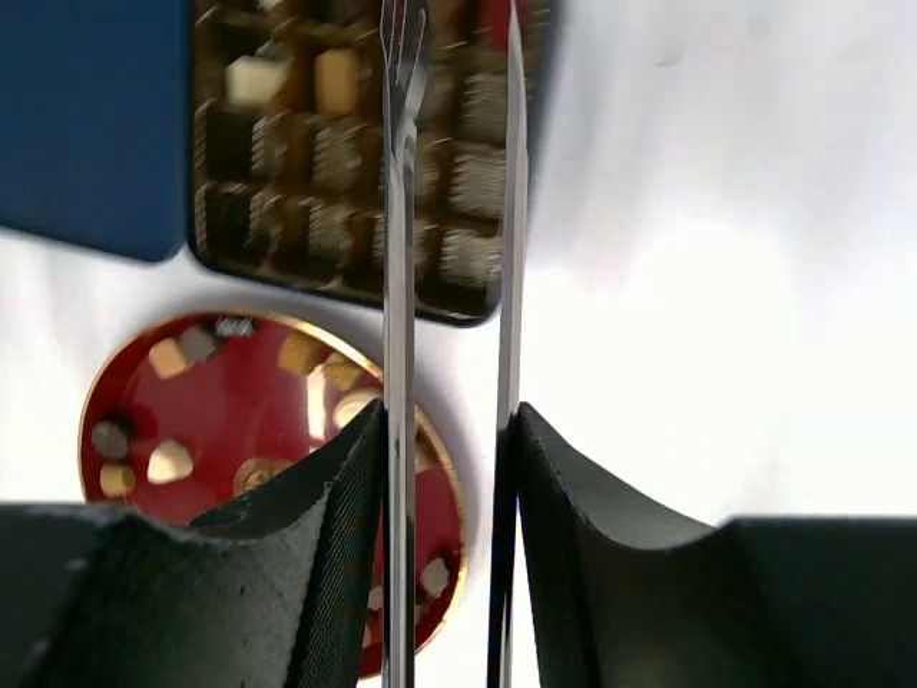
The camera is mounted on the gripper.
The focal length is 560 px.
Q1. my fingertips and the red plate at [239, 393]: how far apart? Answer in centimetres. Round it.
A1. My estimate: 29 centimetres.

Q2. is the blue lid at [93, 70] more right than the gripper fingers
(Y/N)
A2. N

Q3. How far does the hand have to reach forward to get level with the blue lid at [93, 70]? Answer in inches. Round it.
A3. About 11 inches.

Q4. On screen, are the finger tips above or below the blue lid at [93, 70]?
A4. In the photo, the finger tips are below the blue lid at [93, 70].

